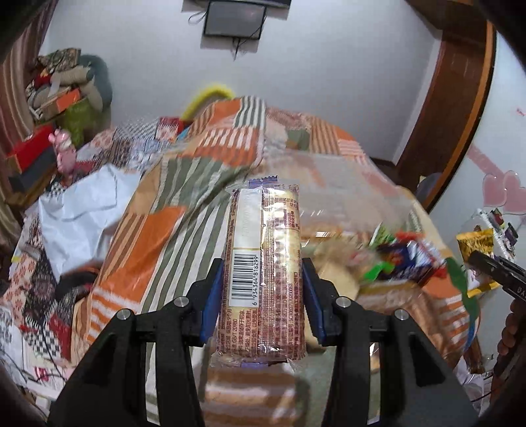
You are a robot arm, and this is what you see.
Query: How wide is the long biscuit packet, so I know how far to open the claw? No need to be exact.
Result: 4 centimeters
